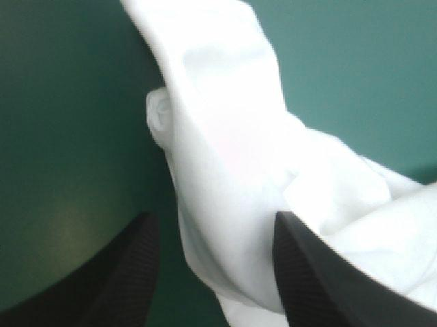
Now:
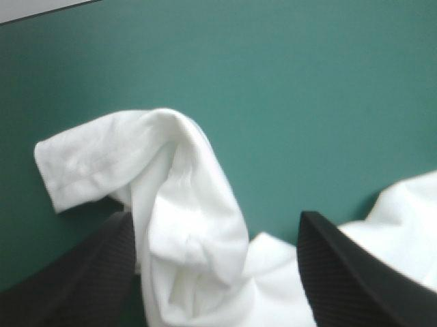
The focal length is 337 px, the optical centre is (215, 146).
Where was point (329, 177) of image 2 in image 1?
out of view
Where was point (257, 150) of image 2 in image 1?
out of view
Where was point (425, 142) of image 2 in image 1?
out of view
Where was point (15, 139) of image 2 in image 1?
out of view
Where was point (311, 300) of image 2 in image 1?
on the gripper
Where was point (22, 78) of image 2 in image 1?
out of view
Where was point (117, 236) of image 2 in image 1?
on the gripper
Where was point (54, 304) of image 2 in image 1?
on the gripper
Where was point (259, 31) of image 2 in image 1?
out of view
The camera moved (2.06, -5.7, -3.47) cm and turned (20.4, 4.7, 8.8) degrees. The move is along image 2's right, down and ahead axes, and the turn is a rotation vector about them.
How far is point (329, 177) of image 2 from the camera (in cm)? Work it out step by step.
Same point in image 1: out of view, so can't triangulate
Estimated depth: about 24.1 cm
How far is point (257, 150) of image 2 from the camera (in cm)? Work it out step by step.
Same point in image 1: out of view, so can't triangulate
Estimated depth: about 24.1 cm
